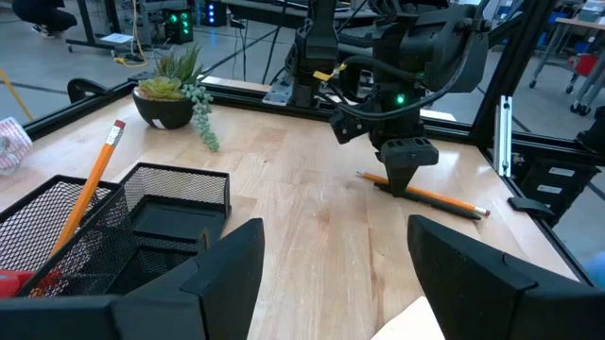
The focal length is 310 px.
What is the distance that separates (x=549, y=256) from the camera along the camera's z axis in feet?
1.15

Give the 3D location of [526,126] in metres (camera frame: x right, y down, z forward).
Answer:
(1.943, -0.422, 2.668)

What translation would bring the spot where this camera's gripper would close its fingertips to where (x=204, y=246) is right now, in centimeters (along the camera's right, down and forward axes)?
(-9.6, 4.3, 15.3)

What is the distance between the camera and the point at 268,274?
0.953 ft

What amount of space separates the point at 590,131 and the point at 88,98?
959 mm

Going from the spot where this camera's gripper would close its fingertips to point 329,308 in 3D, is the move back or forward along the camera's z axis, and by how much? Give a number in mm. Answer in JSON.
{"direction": "forward", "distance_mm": 157}

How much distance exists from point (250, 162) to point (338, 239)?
7.55 inches

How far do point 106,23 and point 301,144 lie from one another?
512.7 centimetres

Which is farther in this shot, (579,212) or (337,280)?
(579,212)

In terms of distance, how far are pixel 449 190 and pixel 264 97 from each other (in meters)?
0.42

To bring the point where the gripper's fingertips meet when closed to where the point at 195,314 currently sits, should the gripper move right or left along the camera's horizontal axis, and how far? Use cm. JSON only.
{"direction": "left", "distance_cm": 3.0}

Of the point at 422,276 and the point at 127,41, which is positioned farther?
the point at 127,41

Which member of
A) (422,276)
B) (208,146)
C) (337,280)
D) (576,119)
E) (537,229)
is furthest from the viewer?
(576,119)

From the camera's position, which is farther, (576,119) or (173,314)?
(576,119)

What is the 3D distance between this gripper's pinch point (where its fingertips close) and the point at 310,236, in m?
0.24

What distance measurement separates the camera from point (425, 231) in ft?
0.30

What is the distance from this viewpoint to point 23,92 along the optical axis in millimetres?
2774

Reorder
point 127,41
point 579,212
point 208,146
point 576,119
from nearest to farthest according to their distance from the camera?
point 208,146 < point 579,212 < point 576,119 < point 127,41

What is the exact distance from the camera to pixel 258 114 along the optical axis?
0.62 m

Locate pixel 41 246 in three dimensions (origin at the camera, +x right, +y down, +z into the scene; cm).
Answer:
(-18.2, 5.0, 20.9)

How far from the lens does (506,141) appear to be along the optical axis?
0.53 metres

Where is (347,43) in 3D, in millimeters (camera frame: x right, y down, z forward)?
(144, -437, 1027)

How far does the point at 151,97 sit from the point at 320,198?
31.5 centimetres

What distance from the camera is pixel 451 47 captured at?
27.6 centimetres

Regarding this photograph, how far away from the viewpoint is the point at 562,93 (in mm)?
3623

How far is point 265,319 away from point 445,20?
0.30 metres

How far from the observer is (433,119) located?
0.65 meters
